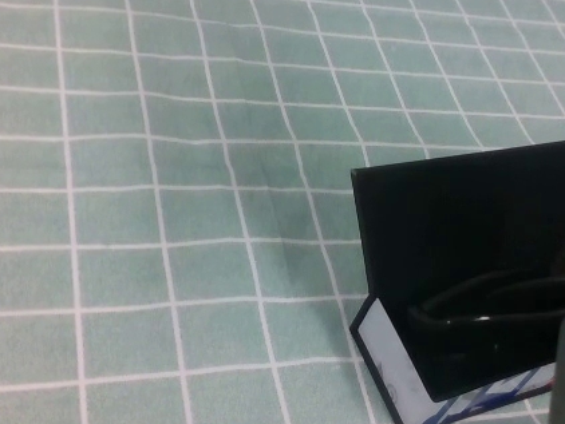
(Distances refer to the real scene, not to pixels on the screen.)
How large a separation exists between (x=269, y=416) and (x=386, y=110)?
26.3cm

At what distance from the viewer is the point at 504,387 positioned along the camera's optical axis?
414 millimetres

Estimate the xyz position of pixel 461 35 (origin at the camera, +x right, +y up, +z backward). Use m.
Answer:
(0.149, 0.148, -0.669)

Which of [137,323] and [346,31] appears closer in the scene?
[137,323]

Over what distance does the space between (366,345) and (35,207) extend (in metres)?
0.197

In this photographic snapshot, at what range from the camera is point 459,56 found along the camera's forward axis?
649mm

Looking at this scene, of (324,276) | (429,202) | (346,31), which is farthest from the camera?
(346,31)

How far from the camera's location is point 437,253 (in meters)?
0.417

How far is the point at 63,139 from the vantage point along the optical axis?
0.491 metres

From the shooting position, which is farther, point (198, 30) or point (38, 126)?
point (198, 30)

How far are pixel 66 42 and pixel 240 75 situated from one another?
0.117 metres

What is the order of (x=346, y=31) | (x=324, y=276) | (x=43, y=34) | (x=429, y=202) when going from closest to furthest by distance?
(x=429, y=202), (x=324, y=276), (x=43, y=34), (x=346, y=31)

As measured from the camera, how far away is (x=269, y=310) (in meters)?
0.448

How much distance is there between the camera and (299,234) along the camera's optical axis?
488 millimetres

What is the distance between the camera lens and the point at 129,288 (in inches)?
17.16

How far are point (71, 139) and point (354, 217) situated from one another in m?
0.178

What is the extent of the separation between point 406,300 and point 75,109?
241mm

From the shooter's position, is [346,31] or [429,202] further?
[346,31]

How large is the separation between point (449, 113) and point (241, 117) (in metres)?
0.164

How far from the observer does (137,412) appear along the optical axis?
15.49 inches

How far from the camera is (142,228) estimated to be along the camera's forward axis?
0.463 metres

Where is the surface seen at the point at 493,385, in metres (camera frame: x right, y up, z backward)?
(0.106, -0.087, -0.404)

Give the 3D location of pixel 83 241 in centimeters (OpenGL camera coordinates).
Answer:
(-10.8, -1.6, -44.8)
